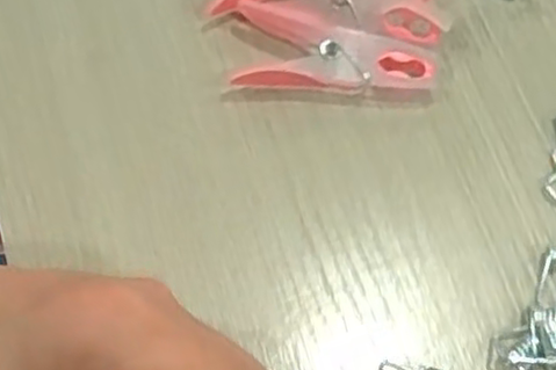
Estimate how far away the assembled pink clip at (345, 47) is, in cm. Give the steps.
Edge pixels: (233, 75), (433, 86)
Actual size ≈ 7.7 cm
Size in pixels = √((433 - 233)² + (86 - 75)²) = 200 px
Focal length ≈ 780 px
Distance from the camera = focal length × actual size / size in pixels = 780 × 7.7 / 200 = 30.0 cm
